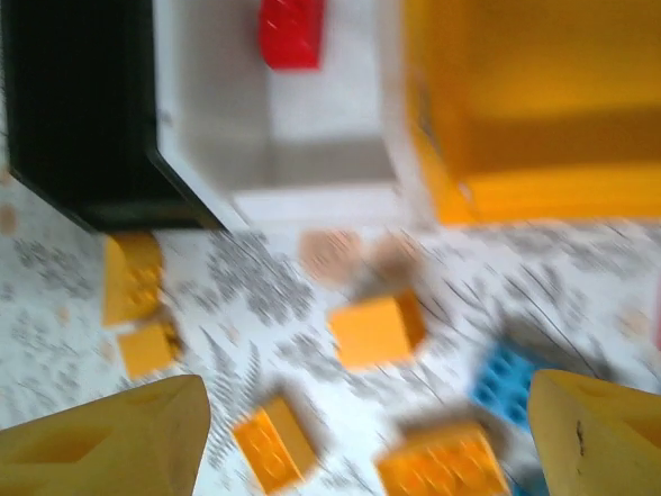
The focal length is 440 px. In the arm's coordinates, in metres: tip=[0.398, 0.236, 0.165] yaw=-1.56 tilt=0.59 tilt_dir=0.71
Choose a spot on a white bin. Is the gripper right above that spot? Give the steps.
White bin: pixel (332, 97)
Where the gripper would land: (477, 291)
Offset right in the picture ≈ -0.079 m
Offset up in the picture ≈ 0.111 m
Picture right, in the arm's axes = (cos(yaw), sin(yaw)) = (cos(-1.56), sin(-1.56)) = (0.011, -1.000)
Picture up, in the arm's axes = (-sin(yaw), cos(yaw)) = (1.000, 0.011)
Move = offset right × picture right + offset up × picture up = -0.079 × (0.011, -1.000) + 0.111 × (1.000, 0.011) = (0.110, 0.080) m
Target = tip + move = (0.398, 0.236) + (0.110, 0.080) = (0.508, 0.316) m
Distance to move = √(0.110² + 0.080²) = 0.136 m
Lined up (within 0.02 m)? 0.136 ≥ 0.02, so no
